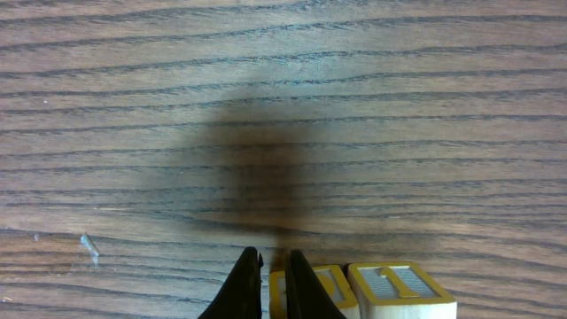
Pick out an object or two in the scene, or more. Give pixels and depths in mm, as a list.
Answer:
- yellow-edged cube (400, 291): 100 mm

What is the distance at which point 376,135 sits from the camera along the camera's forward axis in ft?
0.385

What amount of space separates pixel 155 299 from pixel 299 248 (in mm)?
64

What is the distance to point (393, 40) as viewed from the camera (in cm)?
11.4

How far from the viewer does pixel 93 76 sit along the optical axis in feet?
0.360

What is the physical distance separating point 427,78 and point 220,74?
8.3cm

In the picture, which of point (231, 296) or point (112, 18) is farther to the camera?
point (112, 18)

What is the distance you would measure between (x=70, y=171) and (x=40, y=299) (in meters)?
0.055

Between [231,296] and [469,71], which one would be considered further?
[469,71]

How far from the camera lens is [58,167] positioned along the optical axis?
11.2cm

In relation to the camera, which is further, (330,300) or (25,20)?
(25,20)

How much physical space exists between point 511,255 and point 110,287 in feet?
0.566

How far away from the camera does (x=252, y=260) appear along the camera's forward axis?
3.26 inches

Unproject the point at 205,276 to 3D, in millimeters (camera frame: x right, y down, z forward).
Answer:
(-31, 49, 119)

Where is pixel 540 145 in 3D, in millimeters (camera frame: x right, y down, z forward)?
(111, -5, 121)

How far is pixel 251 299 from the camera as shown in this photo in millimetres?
69

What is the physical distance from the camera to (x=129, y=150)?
11.3 centimetres

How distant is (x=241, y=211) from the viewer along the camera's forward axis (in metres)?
0.117
